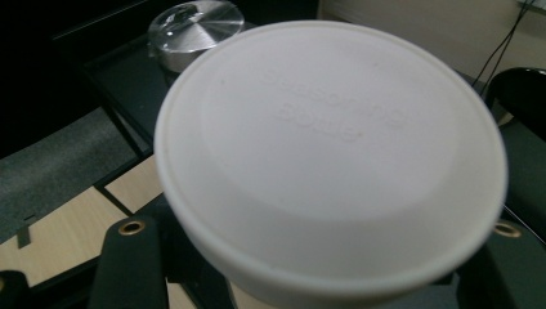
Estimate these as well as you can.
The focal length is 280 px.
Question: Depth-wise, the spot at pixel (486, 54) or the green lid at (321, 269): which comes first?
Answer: no green lid in this image

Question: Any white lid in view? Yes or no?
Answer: yes

